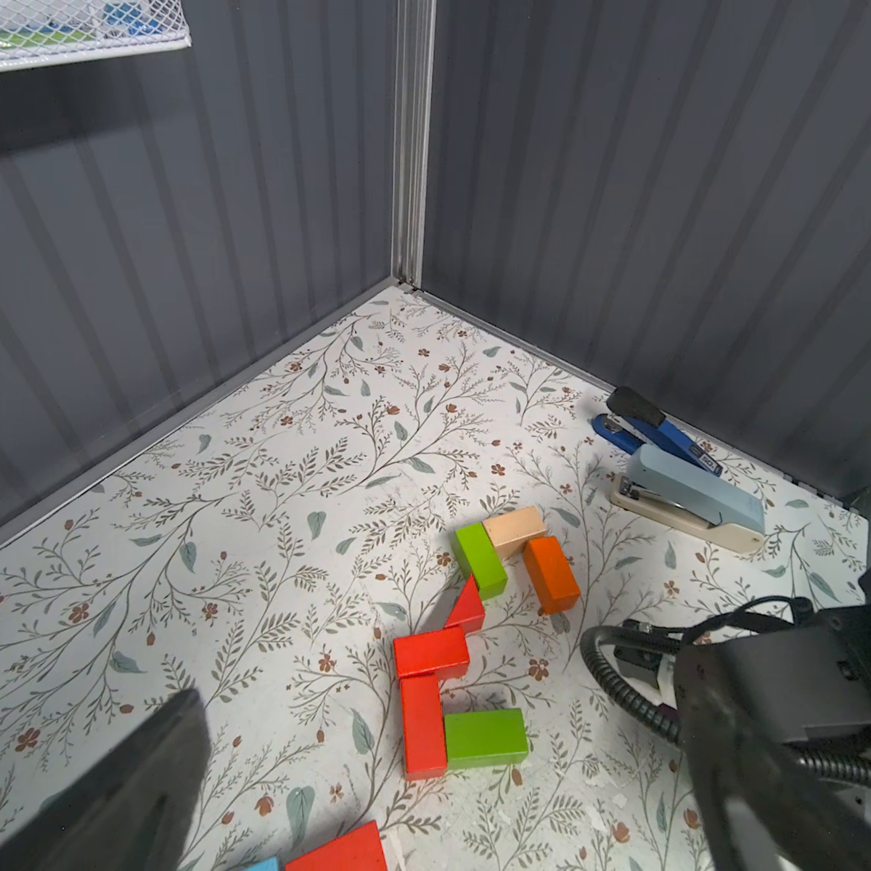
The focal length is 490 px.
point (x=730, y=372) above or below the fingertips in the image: Above
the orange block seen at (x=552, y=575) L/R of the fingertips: Right
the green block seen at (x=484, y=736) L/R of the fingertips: Right
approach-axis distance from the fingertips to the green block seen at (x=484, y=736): 165 millimetres
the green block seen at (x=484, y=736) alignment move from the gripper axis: 30 millimetres right, then 260 millimetres down
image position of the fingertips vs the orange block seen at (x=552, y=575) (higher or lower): Lower
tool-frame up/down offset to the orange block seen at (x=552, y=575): 225 millimetres down
